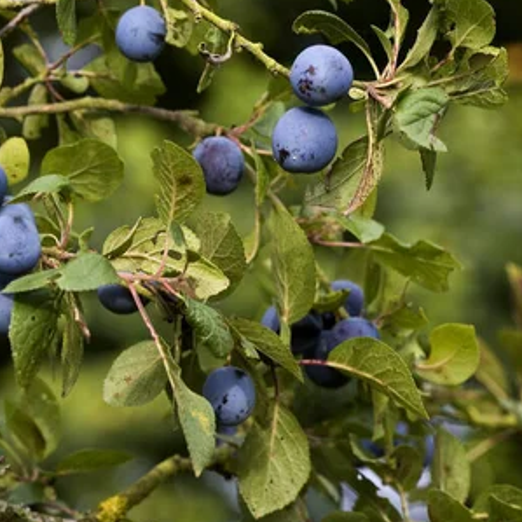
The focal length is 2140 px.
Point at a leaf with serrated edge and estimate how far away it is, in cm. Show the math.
Position in the image: (379, 370)
Endpoints: (341, 344), (426, 412)
Size in pixels = √((426 - 341)² + (412 - 344)²) = 109 px
True size ≈ 2.2 cm
Depth = focal length · true size / size in pixels = 2140 · 2.2 / 109 = 43.2 cm
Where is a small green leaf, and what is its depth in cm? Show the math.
Position in the image: (273, 461)
Endpoints: (261, 517), (283, 409)
Size in pixels = √((283 - 261)² + (517 - 409)²) = 110 px
True size ≈ 2.3 cm
Depth = focal length · true size / size in pixels = 2140 · 2.3 / 110 = 44.7 cm
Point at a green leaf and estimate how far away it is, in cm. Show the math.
Position in the image: (290, 266)
Endpoints: (283, 208), (297, 318)
Size in pixels = √((297 - 283)² + (318 - 208)²) = 111 px
True size ≈ 2.3 cm
Depth = focal length · true size / size in pixels = 2140 · 2.3 / 111 = 44.3 cm
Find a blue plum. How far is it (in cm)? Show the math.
Position in the image: (13, 240)
Endpoints: (11, 274), (14, 205)
Size in pixels = √((14 - 11)² + (274 - 205)²) = 69 px
True size ≈ 1.3 cm
Depth = focal length · true size / size in pixels = 2140 · 1.3 / 69 = 40.3 cm
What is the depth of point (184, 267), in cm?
39.2
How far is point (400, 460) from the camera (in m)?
0.470
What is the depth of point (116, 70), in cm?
48.0
